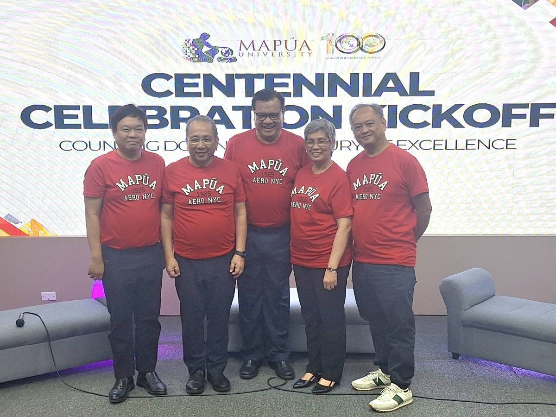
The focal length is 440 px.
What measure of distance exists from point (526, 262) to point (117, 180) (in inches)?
131

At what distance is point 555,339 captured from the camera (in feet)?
8.15

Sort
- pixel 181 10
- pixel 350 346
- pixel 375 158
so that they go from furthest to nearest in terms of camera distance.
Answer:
pixel 181 10
pixel 350 346
pixel 375 158

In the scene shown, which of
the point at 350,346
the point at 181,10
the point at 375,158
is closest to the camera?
the point at 375,158

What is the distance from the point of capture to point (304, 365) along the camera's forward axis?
284cm

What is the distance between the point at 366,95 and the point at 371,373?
2182 mm

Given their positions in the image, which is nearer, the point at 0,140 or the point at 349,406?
the point at 349,406

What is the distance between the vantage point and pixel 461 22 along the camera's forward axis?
139 inches

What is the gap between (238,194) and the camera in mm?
2455

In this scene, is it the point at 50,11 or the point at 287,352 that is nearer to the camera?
the point at 287,352

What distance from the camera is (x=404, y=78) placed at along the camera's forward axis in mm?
3590

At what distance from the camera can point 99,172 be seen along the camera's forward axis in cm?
226

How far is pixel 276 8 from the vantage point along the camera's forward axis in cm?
354

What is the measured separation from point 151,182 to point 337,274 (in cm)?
112

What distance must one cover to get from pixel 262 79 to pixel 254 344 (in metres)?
2.12

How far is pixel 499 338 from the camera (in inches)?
107

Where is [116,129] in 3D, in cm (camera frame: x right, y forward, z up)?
(-84, 227, 41)

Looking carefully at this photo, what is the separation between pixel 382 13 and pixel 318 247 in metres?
2.26

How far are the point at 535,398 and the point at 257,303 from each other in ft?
5.41

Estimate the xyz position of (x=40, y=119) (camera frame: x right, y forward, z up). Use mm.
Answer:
(-1992, 3646, 747)

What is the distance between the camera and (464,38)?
3531 millimetres

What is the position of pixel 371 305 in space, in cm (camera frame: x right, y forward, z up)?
(52, 240, -53)

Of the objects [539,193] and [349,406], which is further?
[539,193]
